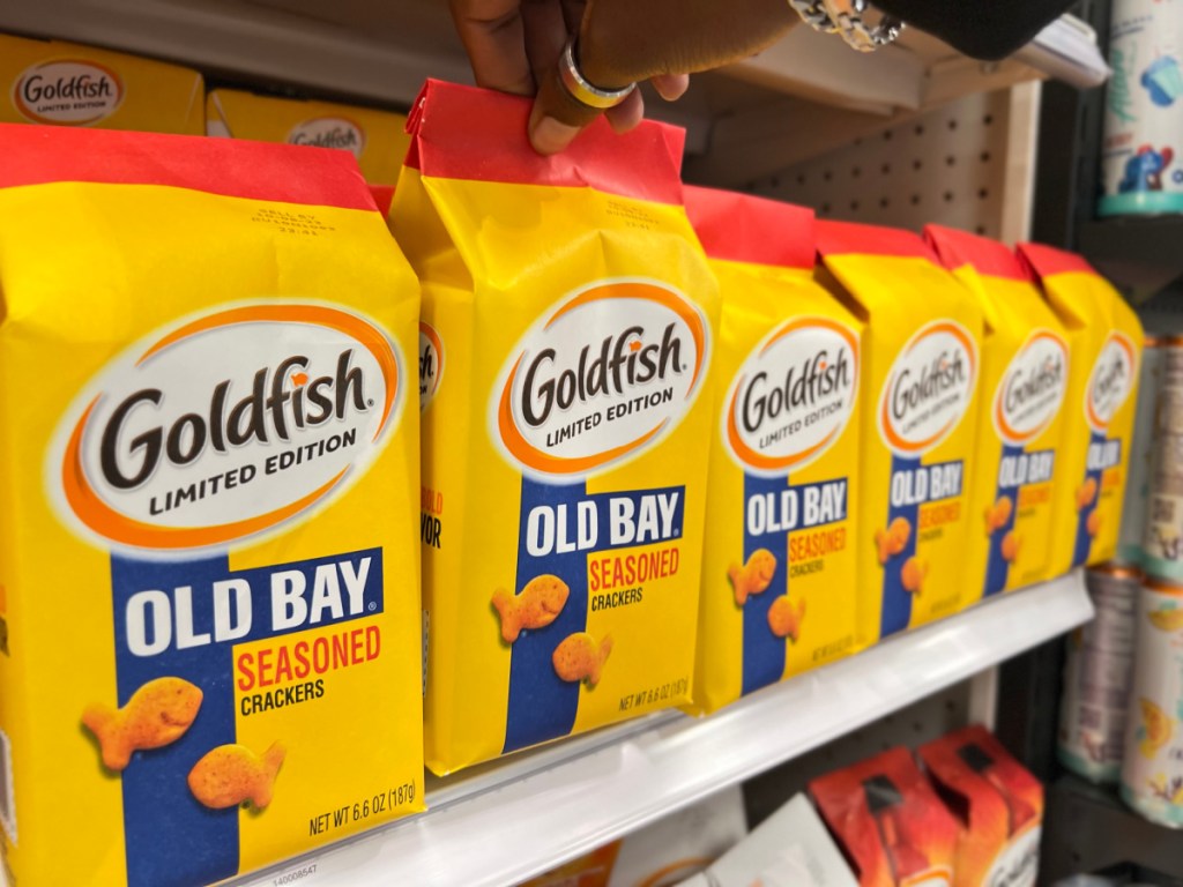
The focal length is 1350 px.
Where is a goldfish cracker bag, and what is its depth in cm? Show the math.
Location: (552, 423)
Endpoints: (525, 101), (562, 735)
Apparent size = √((562 - 525)² + (735 - 101)²) = 635 px
Physical size ≈ 19.5 cm
Depth = focal length × physical size / apparent size = 1350 × 19.5 / 635 = 41.5 cm
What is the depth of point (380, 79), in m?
0.566
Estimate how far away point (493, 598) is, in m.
0.403
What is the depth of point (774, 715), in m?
0.523
